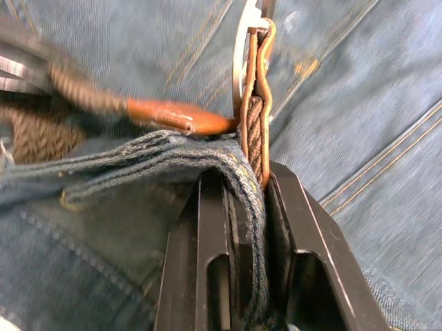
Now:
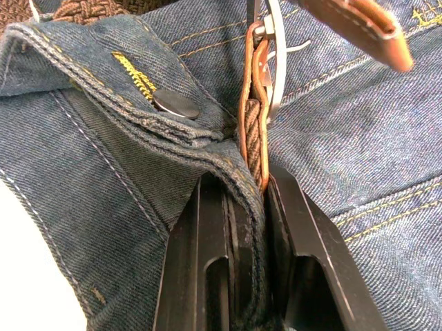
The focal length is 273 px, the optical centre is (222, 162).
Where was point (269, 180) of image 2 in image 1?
on the gripper
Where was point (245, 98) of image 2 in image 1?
moved
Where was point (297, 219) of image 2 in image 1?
on the gripper
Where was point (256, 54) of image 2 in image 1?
moved
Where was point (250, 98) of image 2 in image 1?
on the gripper
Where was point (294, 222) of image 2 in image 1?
on the gripper
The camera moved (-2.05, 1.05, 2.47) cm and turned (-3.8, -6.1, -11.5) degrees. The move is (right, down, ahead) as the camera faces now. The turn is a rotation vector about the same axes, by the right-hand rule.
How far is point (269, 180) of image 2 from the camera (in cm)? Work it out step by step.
Same point in image 1: it moves with the camera, so can't triangulate
Depth by eye ≈ 7.3 cm
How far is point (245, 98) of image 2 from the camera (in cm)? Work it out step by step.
Same point in image 1: it moved, so can't triangulate
Depth by eye ≈ 7.9 cm
